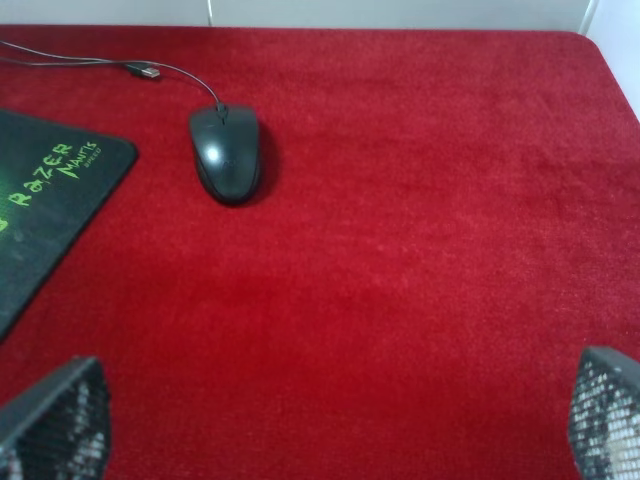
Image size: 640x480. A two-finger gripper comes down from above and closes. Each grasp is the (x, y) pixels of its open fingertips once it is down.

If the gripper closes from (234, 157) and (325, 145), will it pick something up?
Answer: No

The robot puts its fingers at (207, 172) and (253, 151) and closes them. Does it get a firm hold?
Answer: No

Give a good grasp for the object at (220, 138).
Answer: [[180, 160], [273, 149]]

